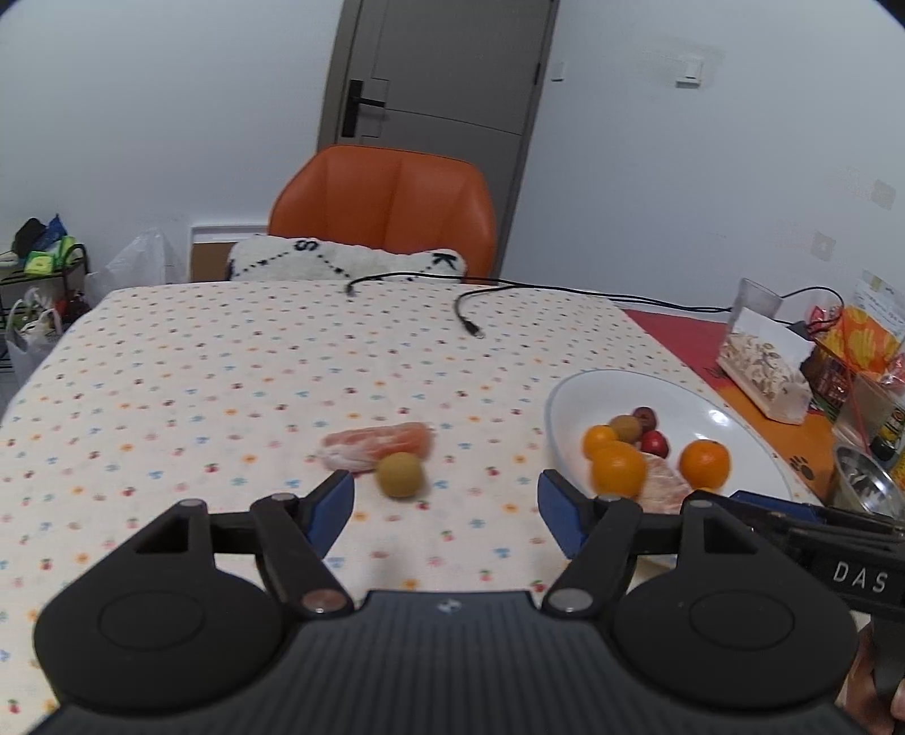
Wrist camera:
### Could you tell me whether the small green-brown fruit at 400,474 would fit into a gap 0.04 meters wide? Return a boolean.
True

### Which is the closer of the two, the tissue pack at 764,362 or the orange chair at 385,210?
tissue pack

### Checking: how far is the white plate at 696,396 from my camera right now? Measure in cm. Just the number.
32.5

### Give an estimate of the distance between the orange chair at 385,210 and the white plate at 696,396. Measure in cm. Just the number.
74.3

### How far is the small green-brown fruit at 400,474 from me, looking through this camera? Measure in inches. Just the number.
8.8

